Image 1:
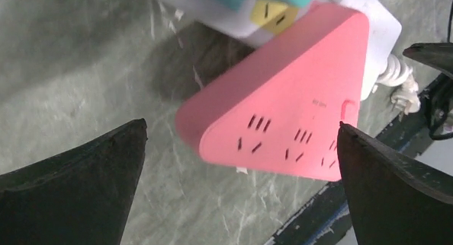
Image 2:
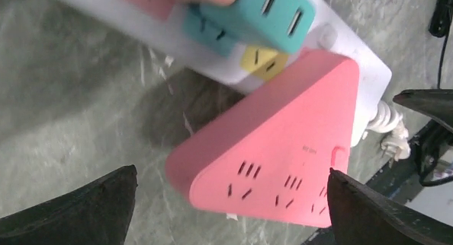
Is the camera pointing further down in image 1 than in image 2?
yes

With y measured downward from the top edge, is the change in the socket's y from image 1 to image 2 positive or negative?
positive

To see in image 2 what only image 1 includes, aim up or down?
down

